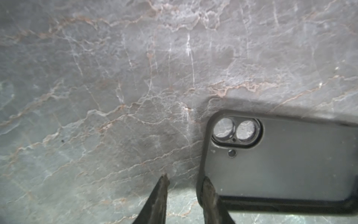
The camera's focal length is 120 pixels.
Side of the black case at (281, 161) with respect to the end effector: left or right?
right
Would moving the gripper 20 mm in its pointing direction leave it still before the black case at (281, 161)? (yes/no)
no
